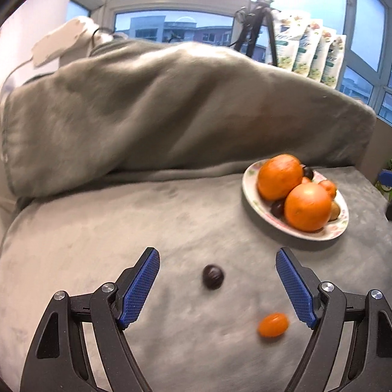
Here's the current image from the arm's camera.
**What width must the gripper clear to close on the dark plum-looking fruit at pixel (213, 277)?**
0.9 inches.

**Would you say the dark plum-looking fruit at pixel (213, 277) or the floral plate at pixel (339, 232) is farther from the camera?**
The floral plate.

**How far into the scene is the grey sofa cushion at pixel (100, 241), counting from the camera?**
7.4 inches.

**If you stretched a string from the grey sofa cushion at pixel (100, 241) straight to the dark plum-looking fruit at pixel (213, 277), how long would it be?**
5.6 inches.

